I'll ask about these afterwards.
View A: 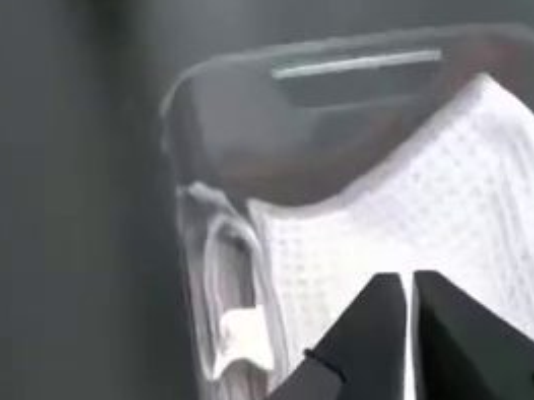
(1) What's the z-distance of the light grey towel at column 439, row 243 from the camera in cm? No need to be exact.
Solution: 26 centimeters
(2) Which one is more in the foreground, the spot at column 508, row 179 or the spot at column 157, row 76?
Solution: the spot at column 508, row 179
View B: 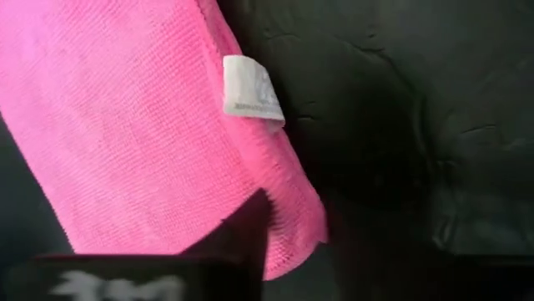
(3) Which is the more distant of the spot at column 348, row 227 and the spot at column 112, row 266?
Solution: the spot at column 348, row 227
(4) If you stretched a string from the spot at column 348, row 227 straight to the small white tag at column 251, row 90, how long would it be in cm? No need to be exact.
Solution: 5 centimeters
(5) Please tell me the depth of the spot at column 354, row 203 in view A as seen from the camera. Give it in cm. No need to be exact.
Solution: 29 centimeters
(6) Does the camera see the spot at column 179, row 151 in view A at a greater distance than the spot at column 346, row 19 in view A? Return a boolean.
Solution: false
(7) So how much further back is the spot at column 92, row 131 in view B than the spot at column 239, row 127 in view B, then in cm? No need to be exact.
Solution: 4 centimeters
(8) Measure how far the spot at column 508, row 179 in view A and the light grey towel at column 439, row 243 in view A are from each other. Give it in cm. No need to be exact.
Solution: 4 centimeters
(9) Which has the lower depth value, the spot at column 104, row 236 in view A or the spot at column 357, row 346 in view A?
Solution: the spot at column 357, row 346 in view A
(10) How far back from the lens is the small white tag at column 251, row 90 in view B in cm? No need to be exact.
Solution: 9 centimeters
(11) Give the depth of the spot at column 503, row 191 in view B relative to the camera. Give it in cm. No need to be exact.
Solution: 8 centimeters
